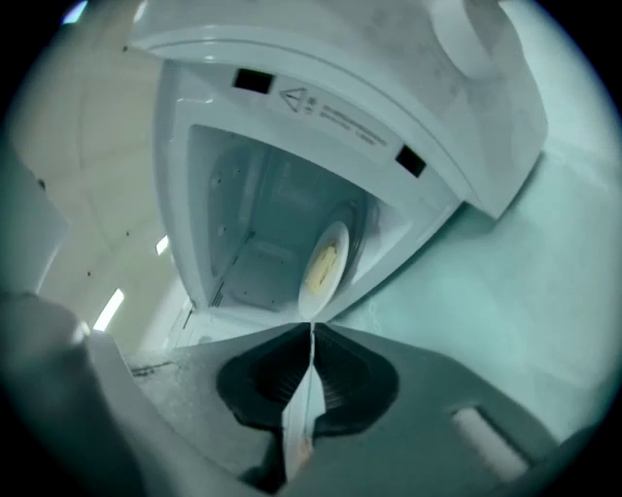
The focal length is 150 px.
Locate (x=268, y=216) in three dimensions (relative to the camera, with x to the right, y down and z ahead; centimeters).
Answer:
(-11.8, -8.3, 37.7)

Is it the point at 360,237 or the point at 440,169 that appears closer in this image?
the point at 440,169

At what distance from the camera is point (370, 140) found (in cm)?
6.8

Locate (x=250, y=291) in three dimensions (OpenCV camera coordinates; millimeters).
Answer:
(-131, 91, 285)

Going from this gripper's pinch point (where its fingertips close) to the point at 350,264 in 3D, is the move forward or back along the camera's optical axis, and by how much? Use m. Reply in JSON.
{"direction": "forward", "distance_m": 0.073}

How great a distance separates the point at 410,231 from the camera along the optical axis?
0.367 ft

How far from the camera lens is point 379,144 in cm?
6.9

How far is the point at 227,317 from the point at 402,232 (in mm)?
295

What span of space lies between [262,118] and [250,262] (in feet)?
1.08

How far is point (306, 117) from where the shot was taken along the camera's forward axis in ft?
0.20

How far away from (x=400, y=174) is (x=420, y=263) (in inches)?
3.96

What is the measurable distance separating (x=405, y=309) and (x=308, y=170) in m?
0.31

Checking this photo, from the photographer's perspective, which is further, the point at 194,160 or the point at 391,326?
the point at 391,326

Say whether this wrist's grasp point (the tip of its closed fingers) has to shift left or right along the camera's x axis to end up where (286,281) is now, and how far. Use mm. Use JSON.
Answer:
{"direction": "left", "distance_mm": 59}

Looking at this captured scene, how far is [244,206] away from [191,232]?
8.79 inches

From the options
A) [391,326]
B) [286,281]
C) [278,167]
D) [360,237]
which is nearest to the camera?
[391,326]

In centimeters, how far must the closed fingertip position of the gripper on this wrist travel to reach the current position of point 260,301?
20.6

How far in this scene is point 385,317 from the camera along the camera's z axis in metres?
0.15

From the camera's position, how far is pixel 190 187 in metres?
0.09

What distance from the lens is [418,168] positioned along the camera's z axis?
0.08 m

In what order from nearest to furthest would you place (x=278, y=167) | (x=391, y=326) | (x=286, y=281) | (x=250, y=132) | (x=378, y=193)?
1. (x=250, y=132)
2. (x=378, y=193)
3. (x=391, y=326)
4. (x=278, y=167)
5. (x=286, y=281)

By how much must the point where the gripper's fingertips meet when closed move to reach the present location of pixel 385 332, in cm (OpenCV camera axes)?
(8.9, 4.3, 3.6)

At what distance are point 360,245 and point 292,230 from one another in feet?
0.84

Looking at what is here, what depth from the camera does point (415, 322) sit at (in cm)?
11.5

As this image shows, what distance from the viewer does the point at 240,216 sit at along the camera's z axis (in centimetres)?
32.0

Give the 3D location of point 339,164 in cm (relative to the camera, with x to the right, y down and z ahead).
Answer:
(1.6, -5.0, 7.9)

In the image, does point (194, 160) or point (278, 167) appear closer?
point (194, 160)
